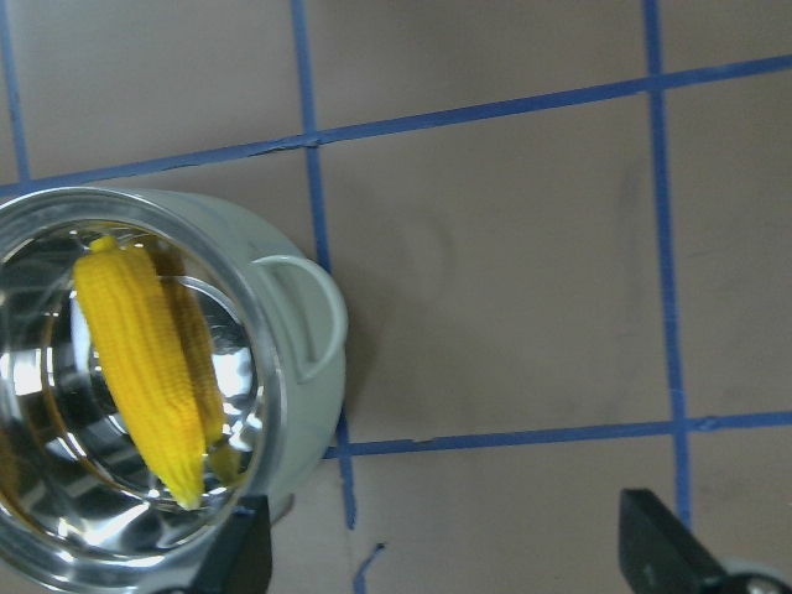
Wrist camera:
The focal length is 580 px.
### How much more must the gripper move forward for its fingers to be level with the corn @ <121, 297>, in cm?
20 centimetres

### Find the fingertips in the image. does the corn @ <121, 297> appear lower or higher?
higher

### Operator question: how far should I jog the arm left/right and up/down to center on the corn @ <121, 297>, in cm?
19 centimetres left, 4 centimetres up

